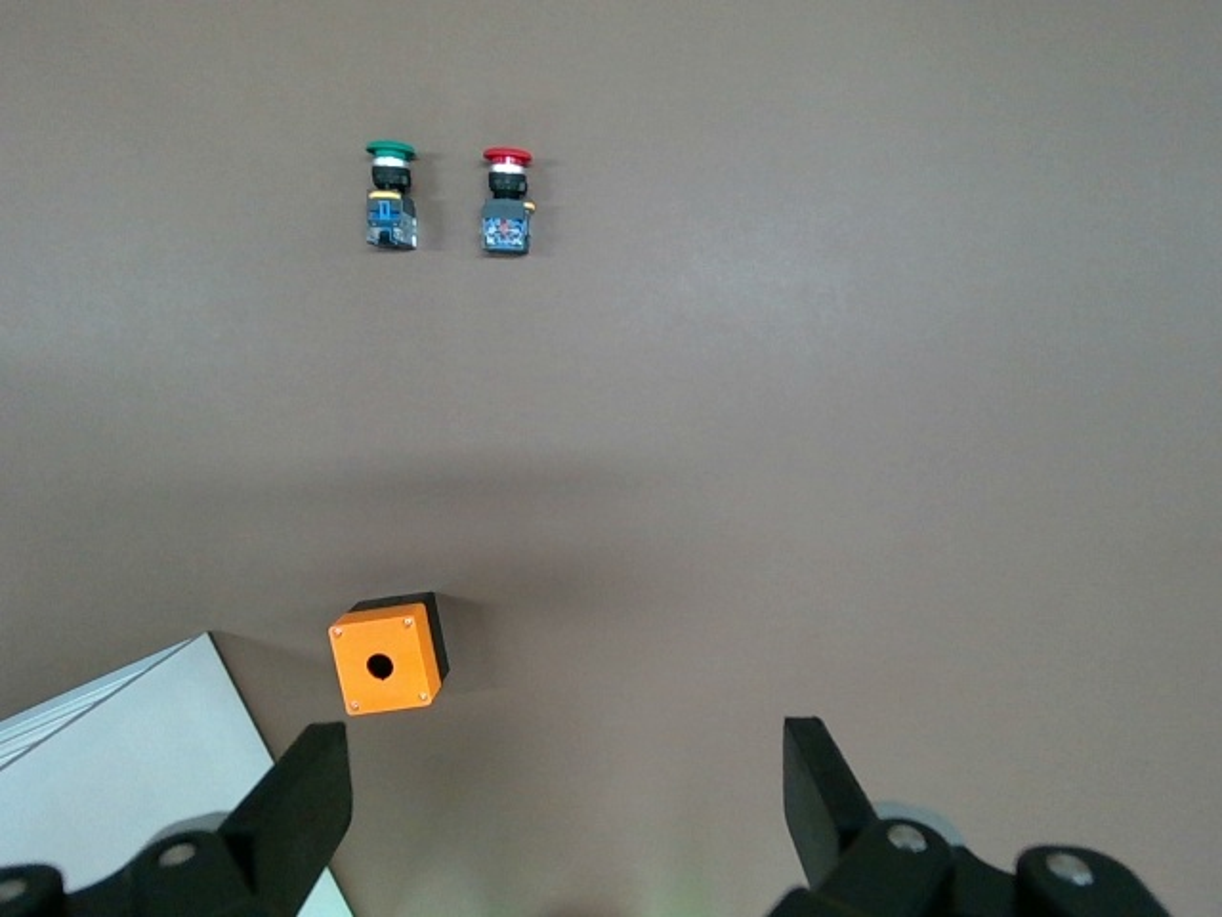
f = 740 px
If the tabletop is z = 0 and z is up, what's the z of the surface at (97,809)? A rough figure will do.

around 20 cm

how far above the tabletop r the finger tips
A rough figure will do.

around 48 cm

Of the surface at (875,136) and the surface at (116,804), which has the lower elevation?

the surface at (875,136)

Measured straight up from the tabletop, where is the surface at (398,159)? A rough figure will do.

around 2 cm

